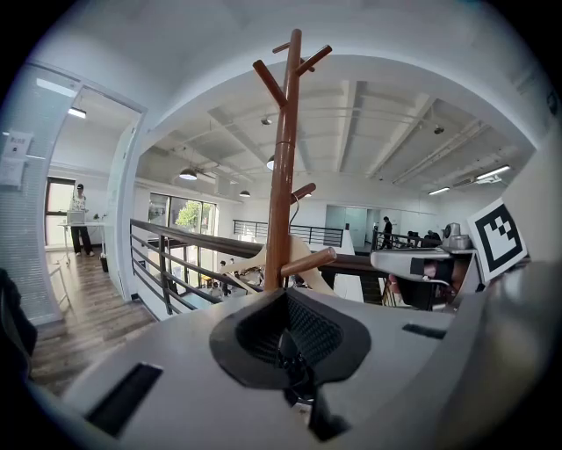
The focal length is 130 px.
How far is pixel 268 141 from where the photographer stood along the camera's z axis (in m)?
3.791

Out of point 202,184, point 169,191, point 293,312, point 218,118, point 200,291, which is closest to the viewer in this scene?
point 293,312

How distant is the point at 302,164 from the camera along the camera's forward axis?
5155 mm

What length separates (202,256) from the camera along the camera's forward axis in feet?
17.094

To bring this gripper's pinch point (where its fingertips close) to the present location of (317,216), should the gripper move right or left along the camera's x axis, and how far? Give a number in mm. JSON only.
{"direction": "right", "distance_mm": 1653}

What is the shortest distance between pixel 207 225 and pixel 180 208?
153.9 centimetres

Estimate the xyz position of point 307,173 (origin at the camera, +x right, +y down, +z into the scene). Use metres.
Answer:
(1.224, -2.364, 5.915)

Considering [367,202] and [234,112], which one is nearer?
[234,112]

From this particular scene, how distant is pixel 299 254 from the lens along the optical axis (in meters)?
0.196

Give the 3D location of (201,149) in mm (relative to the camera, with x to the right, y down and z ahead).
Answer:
(-2714, -2521, 3756)

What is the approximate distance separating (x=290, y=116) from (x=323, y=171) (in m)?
6.253

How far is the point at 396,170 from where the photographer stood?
421.4 cm

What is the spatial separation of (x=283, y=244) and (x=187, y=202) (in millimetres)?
6342

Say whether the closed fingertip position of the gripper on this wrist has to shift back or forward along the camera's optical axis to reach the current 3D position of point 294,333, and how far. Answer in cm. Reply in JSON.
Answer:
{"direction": "back", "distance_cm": 2.2}

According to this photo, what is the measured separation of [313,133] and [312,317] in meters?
4.374

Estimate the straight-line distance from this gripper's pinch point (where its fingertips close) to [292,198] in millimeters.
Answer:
144

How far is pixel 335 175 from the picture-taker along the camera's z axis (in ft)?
18.498

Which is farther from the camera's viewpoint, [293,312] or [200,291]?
[200,291]

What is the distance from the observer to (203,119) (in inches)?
96.10

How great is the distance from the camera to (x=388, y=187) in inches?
198.46

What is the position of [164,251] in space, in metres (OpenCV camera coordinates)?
(-1.073, 0.255, 0.972)

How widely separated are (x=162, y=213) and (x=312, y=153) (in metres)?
6.198

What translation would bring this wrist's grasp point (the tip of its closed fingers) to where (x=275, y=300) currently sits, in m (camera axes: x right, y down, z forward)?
(-0.013, 0.003, -0.019)

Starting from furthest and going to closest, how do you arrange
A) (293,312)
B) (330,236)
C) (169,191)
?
(330,236)
(169,191)
(293,312)

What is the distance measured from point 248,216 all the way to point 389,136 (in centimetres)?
661.0

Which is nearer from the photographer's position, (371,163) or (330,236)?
(371,163)

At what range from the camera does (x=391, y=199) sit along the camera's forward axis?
503.4cm
